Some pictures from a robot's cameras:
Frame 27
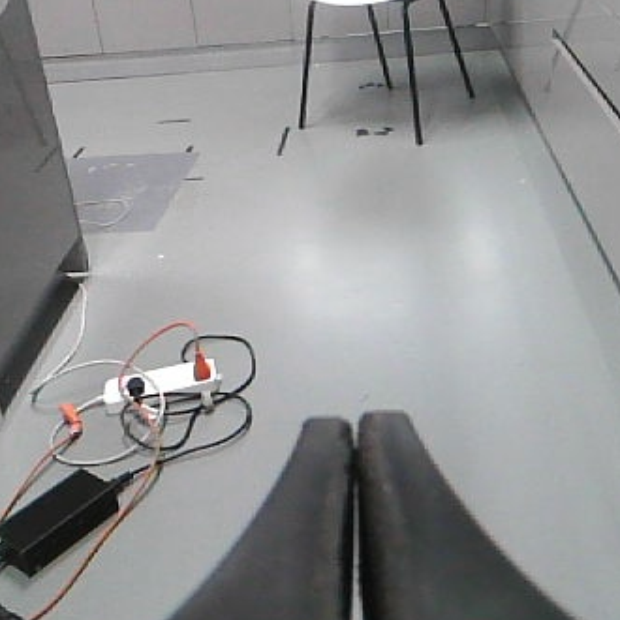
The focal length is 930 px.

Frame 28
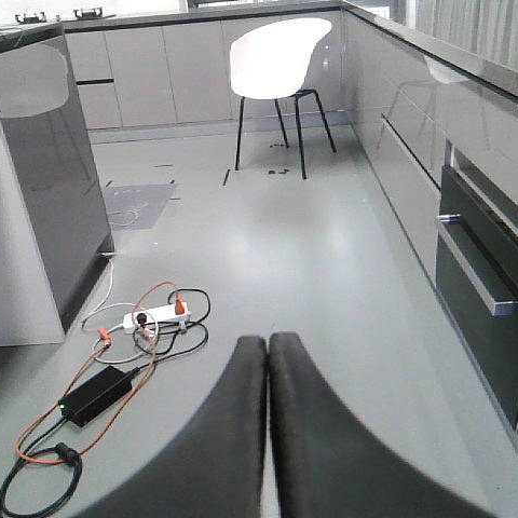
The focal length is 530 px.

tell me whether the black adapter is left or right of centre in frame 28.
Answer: Left
